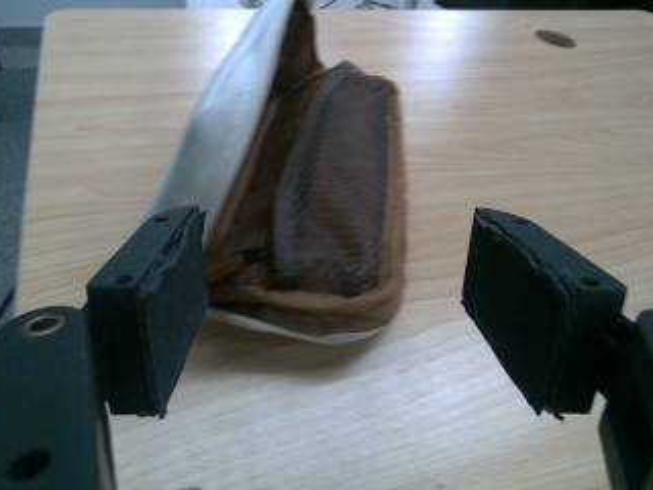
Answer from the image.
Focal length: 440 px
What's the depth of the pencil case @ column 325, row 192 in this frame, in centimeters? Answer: 21.1
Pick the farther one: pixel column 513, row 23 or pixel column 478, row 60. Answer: pixel column 513, row 23
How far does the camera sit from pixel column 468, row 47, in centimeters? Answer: 47.8
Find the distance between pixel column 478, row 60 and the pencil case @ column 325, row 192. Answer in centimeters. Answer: 33.8
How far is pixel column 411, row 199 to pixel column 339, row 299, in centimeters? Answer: 13.2
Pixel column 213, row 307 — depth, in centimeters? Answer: 18.6
